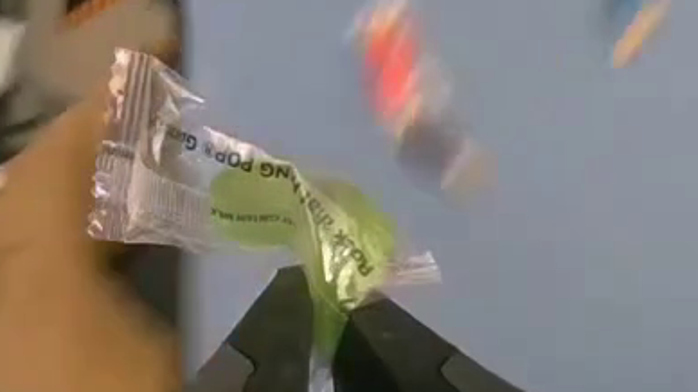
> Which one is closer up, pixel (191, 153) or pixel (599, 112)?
Pixel (191, 153) and pixel (599, 112) differ in depth, and the closer of them is pixel (191, 153).
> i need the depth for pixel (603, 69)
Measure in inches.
The z-distance from the camera to pixel (603, 69) is 11 inches.
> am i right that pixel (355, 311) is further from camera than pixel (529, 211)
nope
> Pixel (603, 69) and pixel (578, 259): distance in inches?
The distance of pixel (603, 69) from pixel (578, 259) is about 4 inches.
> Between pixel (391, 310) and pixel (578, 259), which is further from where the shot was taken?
Seen from the camera, of pixel (578, 259) and pixel (391, 310) the further one is pixel (578, 259).
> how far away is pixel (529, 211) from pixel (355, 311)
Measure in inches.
Measured in 3D, the distance from pixel (355, 311) to pixel (529, 211) is 9 inches.
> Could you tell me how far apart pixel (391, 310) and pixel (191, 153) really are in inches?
The estimated distance from pixel (191, 153) to pixel (391, 310) is 2 inches.
